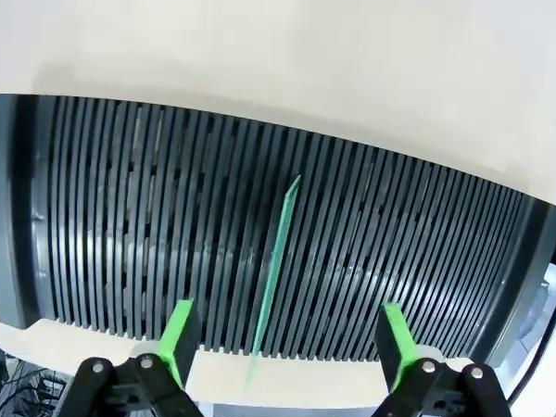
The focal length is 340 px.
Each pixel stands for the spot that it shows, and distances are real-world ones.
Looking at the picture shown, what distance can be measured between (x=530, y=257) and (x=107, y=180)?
356 mm

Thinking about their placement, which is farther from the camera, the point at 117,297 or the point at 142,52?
the point at 117,297

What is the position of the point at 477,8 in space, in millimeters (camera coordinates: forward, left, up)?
(216, -175, 178)

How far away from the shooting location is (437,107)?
238 mm

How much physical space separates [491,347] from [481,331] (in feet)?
0.068

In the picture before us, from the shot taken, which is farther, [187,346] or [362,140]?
[362,140]

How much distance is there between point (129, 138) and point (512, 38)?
0.338 m

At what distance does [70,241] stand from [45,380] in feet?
4.553

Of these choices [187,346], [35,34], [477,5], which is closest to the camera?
[187,346]

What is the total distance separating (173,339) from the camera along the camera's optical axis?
0.351 feet

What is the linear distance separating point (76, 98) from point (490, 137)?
0.331m

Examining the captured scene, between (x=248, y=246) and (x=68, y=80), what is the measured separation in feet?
0.611

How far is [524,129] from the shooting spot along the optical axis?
251 millimetres

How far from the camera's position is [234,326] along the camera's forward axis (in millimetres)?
247

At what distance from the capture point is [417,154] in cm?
24.7

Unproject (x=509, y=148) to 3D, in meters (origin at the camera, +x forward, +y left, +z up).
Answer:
(0.254, -0.216, 0.057)

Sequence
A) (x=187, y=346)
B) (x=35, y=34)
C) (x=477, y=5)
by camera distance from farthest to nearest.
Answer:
1. (x=477, y=5)
2. (x=35, y=34)
3. (x=187, y=346)

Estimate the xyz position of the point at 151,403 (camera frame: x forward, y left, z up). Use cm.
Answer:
(7.6, 3.5, -5.4)

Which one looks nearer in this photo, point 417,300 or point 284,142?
point 284,142

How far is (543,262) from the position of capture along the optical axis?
23.9 centimetres

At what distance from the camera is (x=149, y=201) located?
0.215m

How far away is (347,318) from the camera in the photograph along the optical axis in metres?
0.257

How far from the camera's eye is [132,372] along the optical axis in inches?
3.52
